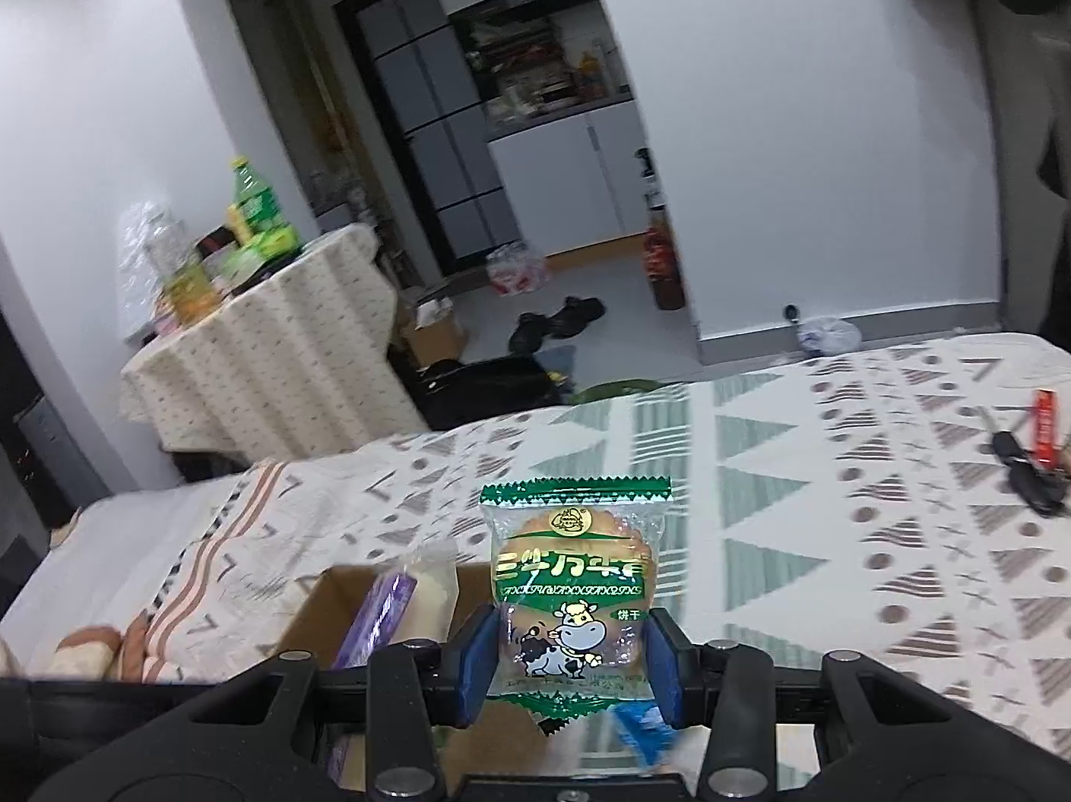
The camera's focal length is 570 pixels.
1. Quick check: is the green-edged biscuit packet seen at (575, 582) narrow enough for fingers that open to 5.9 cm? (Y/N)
Y
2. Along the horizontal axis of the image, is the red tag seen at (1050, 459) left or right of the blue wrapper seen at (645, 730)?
Right
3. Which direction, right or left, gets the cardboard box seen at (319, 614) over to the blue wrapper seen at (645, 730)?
Right
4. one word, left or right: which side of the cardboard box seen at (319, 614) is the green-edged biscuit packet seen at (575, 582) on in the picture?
Right
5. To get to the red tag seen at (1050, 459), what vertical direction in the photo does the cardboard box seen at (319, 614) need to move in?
Up
